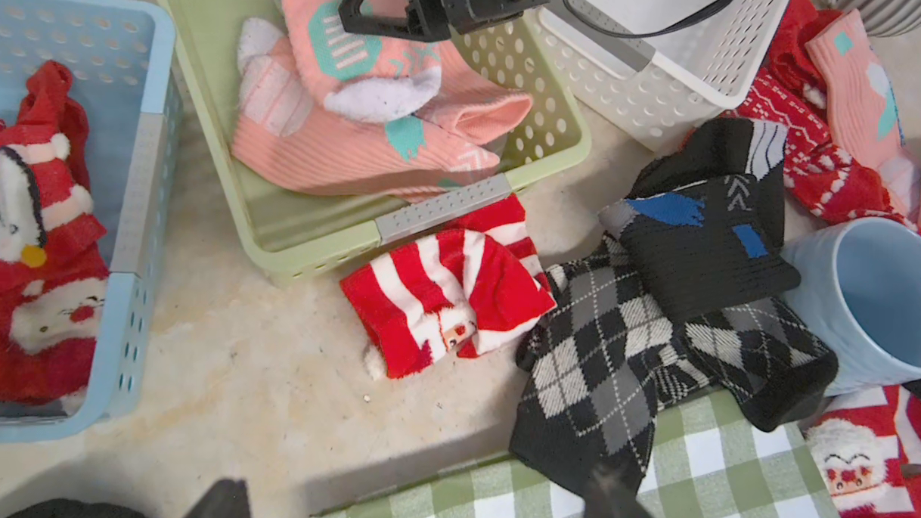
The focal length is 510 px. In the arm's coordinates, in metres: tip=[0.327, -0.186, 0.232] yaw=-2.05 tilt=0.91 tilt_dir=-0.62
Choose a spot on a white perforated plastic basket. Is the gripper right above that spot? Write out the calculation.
White perforated plastic basket: pixel (665, 83)
Going straight down, the gripper lands at: (334, 465)
Gap right in the picture: about 0.207 m
Gap up in the picture: about 0.220 m
Picture right, in the arm's axes = (cos(yaw), sin(yaw)) = (cos(-2.05), sin(-2.05)) = (-0.461, -0.887)
Picture up, in the arm's axes = (-sin(yaw), cos(yaw)) = (0.887, -0.461)
Move = gap right * picture right + gap up * picture up = 0.207 * (-0.461, -0.887) + 0.220 * (0.887, -0.461) = (0.100, -0.285) m
Target = tip + move = (0.327, -0.186) + (0.100, -0.285) = (0.427, -0.471) m
Distance to move = sqrt(0.100^2 + (-0.285)^2) = 0.302 m
Lined up (within 0.02 m)? 0.302 >= 0.02, so no
